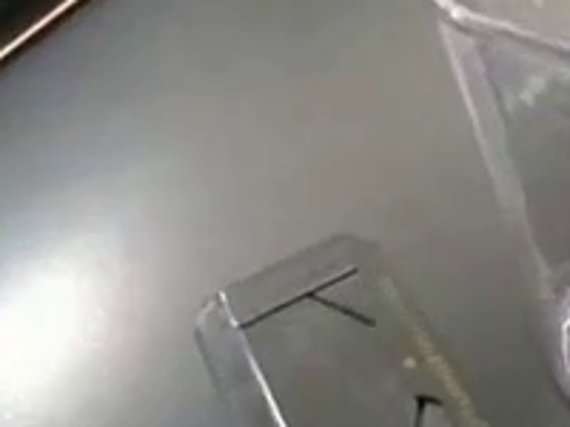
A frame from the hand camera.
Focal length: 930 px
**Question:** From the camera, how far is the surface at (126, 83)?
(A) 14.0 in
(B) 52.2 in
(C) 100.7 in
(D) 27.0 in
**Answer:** (A) 14.0 in

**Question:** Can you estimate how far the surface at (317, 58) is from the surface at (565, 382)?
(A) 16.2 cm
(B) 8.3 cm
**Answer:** (A) 16.2 cm

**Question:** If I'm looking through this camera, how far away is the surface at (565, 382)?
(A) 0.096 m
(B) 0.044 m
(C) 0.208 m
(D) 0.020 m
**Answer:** (C) 0.208 m

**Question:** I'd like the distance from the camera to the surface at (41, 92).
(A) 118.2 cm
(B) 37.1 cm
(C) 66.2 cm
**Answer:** (B) 37.1 cm

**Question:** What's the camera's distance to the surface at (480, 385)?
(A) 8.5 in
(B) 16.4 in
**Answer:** (A) 8.5 in

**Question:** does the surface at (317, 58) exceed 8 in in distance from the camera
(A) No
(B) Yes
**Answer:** (B) Yes

